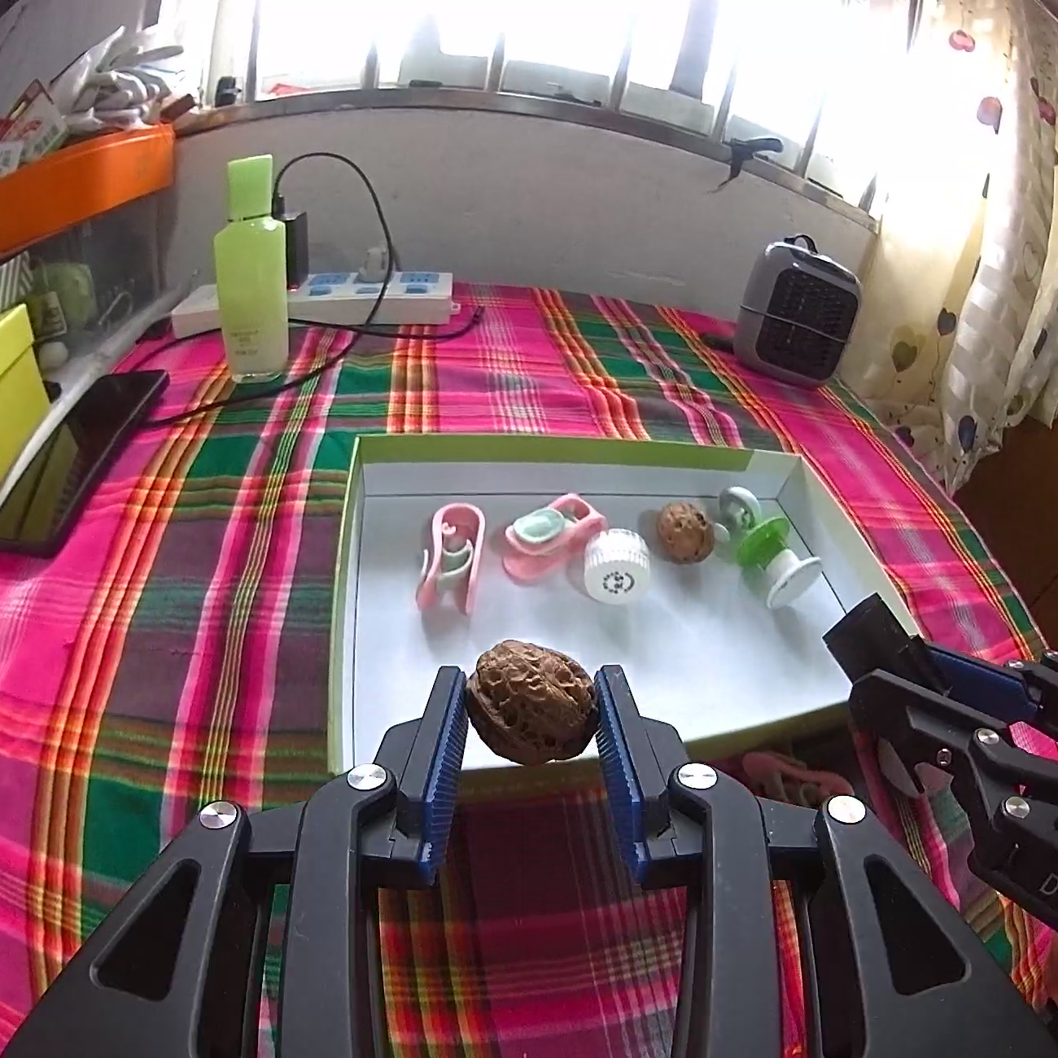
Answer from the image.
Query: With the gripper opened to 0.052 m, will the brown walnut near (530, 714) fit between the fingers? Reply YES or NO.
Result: YES
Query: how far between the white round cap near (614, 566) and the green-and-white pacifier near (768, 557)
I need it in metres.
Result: 0.082 m
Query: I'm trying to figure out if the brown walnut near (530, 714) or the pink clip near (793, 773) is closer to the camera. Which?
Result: The brown walnut
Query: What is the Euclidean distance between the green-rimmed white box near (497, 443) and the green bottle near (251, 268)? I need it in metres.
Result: 0.200 m
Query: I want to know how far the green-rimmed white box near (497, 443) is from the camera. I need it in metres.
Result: 0.222 m
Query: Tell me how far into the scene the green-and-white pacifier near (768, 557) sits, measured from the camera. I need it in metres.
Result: 0.216 m
